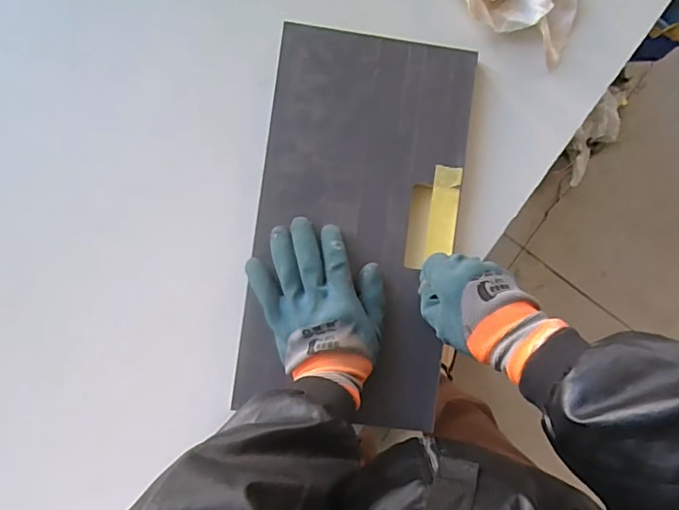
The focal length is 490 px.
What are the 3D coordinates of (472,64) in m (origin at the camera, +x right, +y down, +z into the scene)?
(0.141, -0.201, 0.520)

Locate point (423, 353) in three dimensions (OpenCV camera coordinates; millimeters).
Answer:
(86, 101, 505)

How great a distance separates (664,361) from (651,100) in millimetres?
1341

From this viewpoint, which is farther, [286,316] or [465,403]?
[465,403]

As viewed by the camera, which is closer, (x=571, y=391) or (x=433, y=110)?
(x=571, y=391)

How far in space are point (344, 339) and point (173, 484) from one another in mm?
195

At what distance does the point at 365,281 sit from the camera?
19.04 inches

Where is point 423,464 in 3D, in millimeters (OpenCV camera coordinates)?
(72, 180, 423)

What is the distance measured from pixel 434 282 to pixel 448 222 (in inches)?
3.48

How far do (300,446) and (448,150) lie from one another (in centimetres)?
32.4

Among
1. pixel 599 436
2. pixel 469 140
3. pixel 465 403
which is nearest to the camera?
pixel 599 436

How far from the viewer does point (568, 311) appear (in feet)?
4.410

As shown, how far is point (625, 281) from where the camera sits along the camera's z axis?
1.366m

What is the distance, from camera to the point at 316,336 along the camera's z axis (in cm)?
46.0

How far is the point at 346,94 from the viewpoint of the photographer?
0.511 m

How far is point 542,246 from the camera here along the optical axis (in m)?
1.394

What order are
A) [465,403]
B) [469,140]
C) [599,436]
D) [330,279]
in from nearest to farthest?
[599,436] < [330,279] < [469,140] < [465,403]

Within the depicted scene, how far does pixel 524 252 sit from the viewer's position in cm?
133.6

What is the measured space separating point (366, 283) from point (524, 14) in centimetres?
33.5

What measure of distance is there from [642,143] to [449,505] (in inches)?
55.91

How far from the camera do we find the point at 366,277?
0.484 meters

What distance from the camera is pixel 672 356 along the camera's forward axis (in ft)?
1.121
